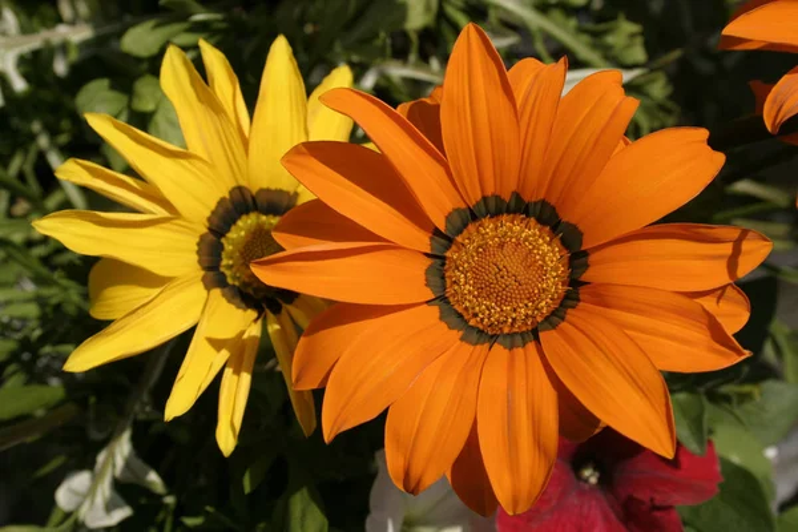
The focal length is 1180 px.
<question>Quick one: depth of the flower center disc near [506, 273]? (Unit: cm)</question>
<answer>The flower center disc near [506, 273] sits about 20.6 cm away.</answer>
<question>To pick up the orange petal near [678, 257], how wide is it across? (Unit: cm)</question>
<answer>Somewhere near 1.0 cm.</answer>
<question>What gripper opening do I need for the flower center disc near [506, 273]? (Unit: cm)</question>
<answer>Approximately 2.1 cm.</answer>
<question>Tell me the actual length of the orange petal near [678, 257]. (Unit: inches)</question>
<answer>About 1.1 in, I think.</answer>
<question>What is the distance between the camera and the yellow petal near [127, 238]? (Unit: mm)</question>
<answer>Its depth is about 199 mm.</answer>
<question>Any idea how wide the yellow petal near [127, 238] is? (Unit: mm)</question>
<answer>My estimate is 8 mm.</answer>
